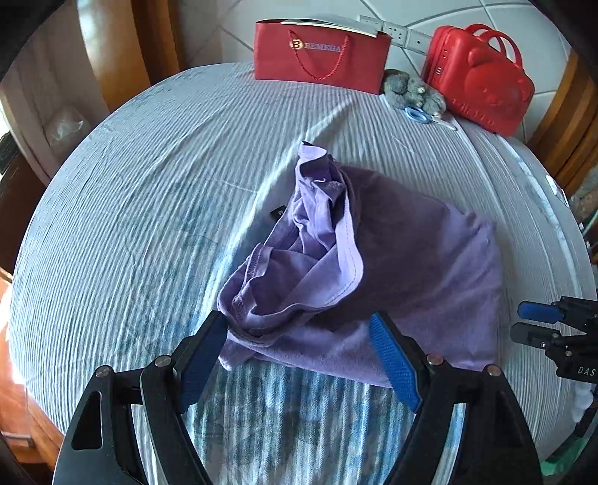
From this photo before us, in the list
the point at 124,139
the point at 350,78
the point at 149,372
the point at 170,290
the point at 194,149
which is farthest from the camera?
the point at 350,78

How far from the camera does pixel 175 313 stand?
0.176 metres

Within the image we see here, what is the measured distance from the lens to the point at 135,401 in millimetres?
57

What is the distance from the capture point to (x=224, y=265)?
0.197 meters

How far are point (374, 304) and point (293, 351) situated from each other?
0.068m

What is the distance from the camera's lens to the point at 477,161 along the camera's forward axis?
0.981 ft

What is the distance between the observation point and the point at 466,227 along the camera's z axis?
0.187 meters

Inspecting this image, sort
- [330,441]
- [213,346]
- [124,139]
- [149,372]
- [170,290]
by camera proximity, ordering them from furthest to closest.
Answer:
[124,139] → [170,290] → [330,441] → [213,346] → [149,372]

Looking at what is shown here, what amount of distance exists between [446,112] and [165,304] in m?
0.633

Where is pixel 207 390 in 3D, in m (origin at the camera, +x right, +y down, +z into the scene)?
(-0.070, 0.108, 0.148)

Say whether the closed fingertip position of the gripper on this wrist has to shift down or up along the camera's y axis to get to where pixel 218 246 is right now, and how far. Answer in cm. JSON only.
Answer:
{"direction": "up", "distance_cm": 4.1}

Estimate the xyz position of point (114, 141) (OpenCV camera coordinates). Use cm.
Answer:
(-35.9, -22.1, 30.6)

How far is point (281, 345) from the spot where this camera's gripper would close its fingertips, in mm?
28

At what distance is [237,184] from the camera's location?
24.3 centimetres

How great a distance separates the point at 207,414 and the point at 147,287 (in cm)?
12.8

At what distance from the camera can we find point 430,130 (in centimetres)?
33.0

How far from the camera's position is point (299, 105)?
13.18 inches

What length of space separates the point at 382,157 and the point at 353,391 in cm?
27.6

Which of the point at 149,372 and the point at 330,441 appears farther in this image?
the point at 330,441

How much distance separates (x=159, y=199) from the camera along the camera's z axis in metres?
0.233

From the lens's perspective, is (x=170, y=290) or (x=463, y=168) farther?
(x=463, y=168)

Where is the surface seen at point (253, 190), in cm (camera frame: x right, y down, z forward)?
(-4.6, -6.9, 23.9)

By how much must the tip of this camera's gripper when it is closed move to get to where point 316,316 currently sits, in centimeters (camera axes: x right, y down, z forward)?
(1.4, 0.7, 1.9)

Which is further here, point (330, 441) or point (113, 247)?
point (113, 247)

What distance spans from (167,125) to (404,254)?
41.2cm

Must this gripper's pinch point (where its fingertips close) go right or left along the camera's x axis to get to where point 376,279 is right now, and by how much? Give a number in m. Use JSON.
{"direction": "right", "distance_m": 0.061}

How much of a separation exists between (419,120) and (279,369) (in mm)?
457
